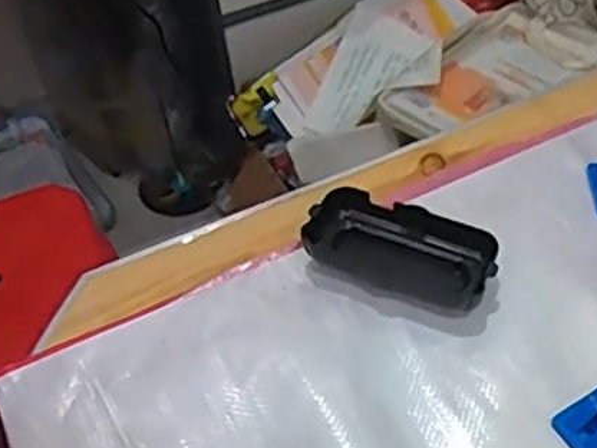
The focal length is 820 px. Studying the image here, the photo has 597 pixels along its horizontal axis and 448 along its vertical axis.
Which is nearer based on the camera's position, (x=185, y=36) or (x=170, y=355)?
(x=170, y=355)

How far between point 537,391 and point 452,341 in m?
0.055

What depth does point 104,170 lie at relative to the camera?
168.5 cm

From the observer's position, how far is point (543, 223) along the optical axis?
507 mm

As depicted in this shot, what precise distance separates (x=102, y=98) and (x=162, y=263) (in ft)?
3.749

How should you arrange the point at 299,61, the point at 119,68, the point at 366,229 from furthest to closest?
the point at 119,68 → the point at 299,61 → the point at 366,229

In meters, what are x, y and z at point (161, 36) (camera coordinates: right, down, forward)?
(-0.222, -0.307, 1.422)

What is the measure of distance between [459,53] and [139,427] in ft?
2.907

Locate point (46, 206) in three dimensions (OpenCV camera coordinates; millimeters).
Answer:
(-323, -21, 1117)

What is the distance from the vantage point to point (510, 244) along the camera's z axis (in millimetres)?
495

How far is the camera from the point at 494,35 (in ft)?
3.968

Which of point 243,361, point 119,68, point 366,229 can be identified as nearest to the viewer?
point 243,361

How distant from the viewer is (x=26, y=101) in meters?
1.650

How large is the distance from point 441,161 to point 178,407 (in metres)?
0.237

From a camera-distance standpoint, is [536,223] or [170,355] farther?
[536,223]

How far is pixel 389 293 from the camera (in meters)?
0.475

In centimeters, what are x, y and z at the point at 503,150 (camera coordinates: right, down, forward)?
(13.8, -5.0, 55.0)

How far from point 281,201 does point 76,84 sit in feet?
3.764

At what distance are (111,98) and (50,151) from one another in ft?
0.619

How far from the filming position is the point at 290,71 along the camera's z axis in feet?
4.277

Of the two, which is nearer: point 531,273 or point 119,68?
point 531,273

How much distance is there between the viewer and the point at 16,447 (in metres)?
0.443

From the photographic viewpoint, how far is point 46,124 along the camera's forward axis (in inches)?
66.15
